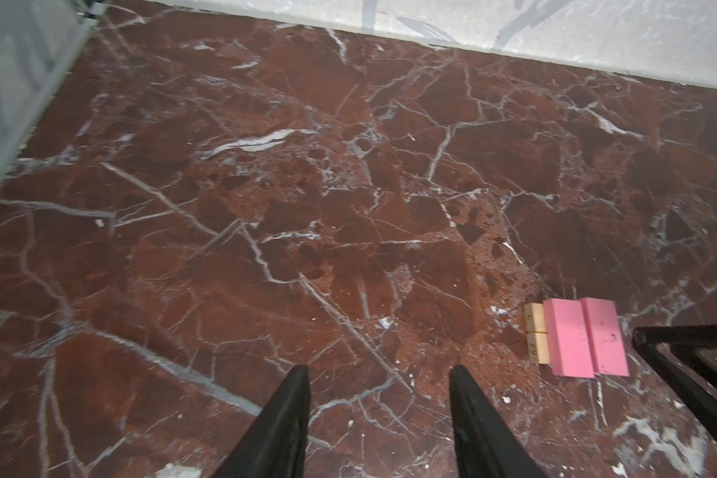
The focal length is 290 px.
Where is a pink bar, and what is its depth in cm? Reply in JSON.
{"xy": [570, 353], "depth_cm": 25.2}
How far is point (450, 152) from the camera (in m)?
0.351
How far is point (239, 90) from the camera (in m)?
0.346
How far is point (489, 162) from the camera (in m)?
0.352
